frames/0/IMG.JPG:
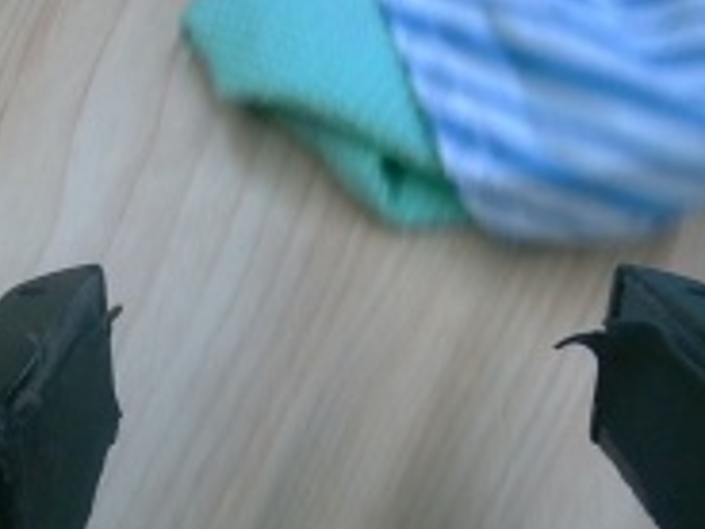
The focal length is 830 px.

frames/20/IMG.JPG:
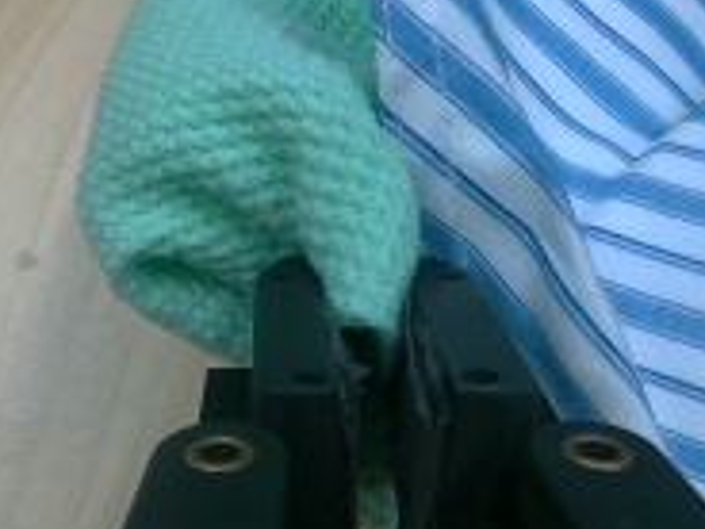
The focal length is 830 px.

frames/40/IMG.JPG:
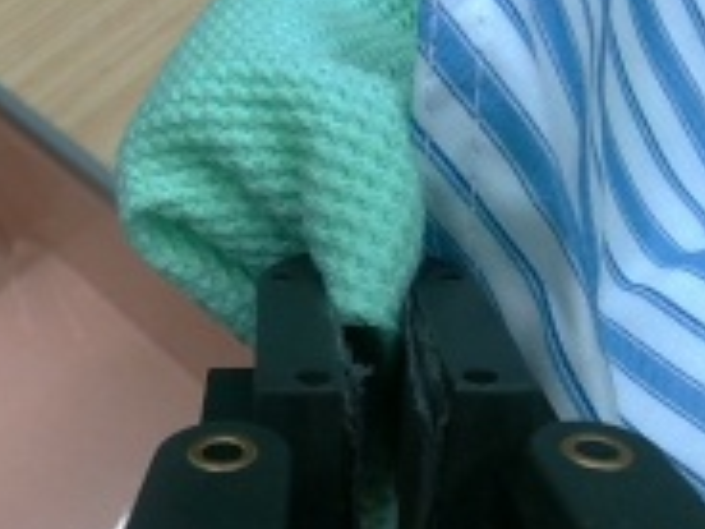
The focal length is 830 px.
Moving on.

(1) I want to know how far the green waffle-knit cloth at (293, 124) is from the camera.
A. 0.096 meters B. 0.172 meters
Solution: A
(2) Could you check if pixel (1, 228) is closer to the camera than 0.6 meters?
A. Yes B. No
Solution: A
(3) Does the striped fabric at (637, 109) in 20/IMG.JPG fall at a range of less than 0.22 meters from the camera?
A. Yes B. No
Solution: A
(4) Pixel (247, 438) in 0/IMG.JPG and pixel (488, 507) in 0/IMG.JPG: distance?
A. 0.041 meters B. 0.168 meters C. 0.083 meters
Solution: A
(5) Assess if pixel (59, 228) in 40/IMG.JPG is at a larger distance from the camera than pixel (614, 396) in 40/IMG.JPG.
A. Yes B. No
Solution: A
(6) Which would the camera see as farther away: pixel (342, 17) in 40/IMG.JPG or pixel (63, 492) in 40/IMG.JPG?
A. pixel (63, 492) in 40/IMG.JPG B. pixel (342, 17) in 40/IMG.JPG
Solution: A
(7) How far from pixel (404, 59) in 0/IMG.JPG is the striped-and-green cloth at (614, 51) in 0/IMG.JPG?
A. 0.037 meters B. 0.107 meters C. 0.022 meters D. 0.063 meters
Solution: A
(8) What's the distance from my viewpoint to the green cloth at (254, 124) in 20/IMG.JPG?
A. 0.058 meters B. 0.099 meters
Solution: B
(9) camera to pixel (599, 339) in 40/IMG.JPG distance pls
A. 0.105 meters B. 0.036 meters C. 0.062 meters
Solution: A
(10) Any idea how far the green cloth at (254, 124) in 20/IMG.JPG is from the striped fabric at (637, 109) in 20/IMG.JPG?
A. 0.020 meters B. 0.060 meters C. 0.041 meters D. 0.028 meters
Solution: B
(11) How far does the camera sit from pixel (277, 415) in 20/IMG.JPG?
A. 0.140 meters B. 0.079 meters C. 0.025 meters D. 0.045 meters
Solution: B
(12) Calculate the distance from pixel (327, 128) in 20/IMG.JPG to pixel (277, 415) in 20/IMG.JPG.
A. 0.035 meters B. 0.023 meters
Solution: A
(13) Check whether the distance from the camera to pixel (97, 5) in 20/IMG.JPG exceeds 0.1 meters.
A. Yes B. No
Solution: A
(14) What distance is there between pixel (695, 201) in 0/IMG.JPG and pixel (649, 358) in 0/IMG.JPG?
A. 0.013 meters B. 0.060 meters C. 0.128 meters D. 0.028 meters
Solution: B
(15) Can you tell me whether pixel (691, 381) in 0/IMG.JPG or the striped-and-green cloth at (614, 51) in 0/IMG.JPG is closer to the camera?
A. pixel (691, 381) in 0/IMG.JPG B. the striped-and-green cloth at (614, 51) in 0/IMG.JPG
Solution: A
